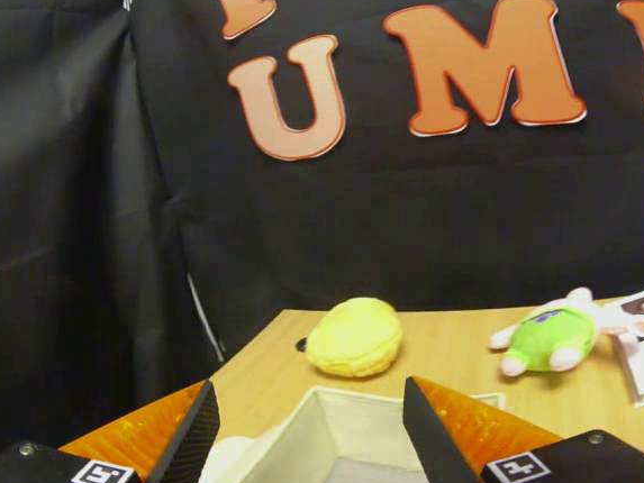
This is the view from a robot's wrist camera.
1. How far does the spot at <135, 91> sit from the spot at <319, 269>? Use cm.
Around 77.7 centimetres.
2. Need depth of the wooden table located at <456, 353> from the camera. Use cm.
Around 55.6 centimetres.
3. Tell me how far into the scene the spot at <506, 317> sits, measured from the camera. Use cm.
Around 62.0 centimetres.
